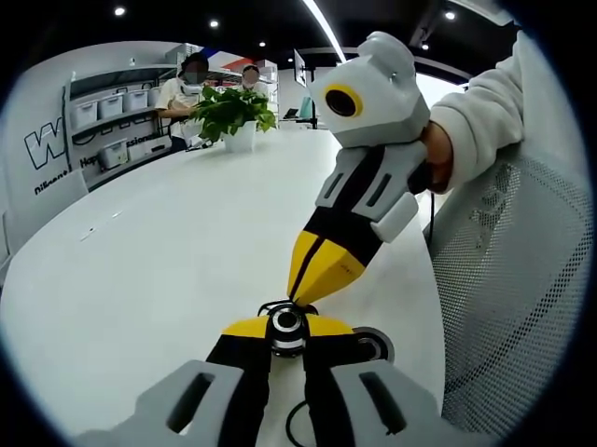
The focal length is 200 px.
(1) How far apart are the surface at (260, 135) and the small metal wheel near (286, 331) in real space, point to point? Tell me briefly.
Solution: Looks like 135.7 cm.
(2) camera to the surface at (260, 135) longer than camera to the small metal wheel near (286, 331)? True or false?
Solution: True
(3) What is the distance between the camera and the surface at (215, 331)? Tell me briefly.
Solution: Somewhere near 13.1 cm.
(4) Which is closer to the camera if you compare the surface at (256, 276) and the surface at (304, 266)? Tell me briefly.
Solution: That would be the surface at (304, 266).
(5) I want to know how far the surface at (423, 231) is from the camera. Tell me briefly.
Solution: It's about 24.7 cm away.
